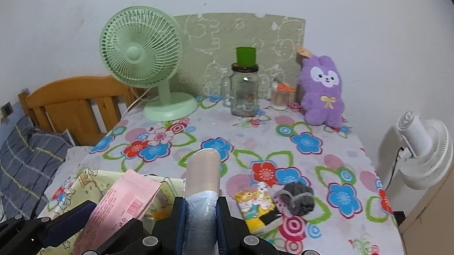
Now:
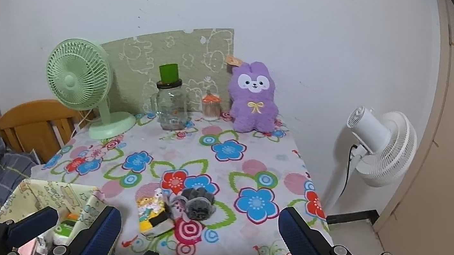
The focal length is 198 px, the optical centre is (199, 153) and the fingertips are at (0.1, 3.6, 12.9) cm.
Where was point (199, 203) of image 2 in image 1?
[308, 199]
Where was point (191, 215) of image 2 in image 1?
[298, 211]
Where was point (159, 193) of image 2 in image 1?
[264, 187]
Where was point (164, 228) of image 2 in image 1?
[274, 225]
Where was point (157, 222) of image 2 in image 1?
[269, 220]
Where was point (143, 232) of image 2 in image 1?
[254, 231]
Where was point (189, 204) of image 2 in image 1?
[297, 200]
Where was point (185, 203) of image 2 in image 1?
[289, 198]
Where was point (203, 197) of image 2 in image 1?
[308, 192]
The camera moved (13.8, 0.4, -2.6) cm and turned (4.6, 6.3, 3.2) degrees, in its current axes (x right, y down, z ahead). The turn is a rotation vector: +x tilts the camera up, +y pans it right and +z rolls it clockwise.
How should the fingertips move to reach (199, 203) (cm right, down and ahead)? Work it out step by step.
Match in image 1: (308, 199)
Lens distortion: too large to triangulate
Depth by eye ~ 29.4 cm
Right of the camera ~ 0.1 cm
Down from the camera ~ 7.7 cm
From the fingertips = (right, down, depth) - fingertips = (0.1, 7.7, 29.4) - (0.1, 3.6, 12.9) = (0.0, 4.1, 16.5) cm
Would the fingertips close on that exact spot? no
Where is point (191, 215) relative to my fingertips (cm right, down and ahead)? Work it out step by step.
Match in image 1: (298, 211)
Lens distortion: too large to triangulate
Depth by eye ~ 29.7 cm
Right of the camera ~ -1.1 cm
Down from the camera ~ 9.8 cm
From the fingertips = (right, down, depth) - fingertips = (-1.1, 9.8, 29.7) - (0.1, 3.6, 12.9) = (-1.2, 6.2, 16.8) cm
Would the fingertips close on that exact spot? no
